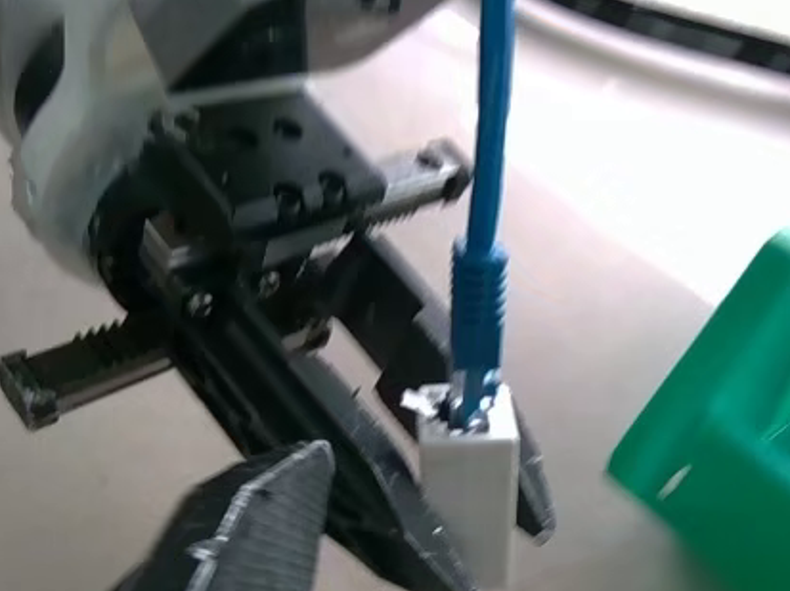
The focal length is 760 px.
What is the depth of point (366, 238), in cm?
16.9
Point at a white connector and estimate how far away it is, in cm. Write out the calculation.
Pixel: (469, 469)
Endpoints: (424, 491), (517, 482)
Size in pixels = sqrt((517 - 424)**2 + (491 - 482)**2) = 93 px
True size ~ 1.6 cm
Depth = focal length * true size / size in pixels = 760 * 1.6 / 93 = 13.1 cm
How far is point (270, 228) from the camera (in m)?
0.14
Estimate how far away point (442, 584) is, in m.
0.13
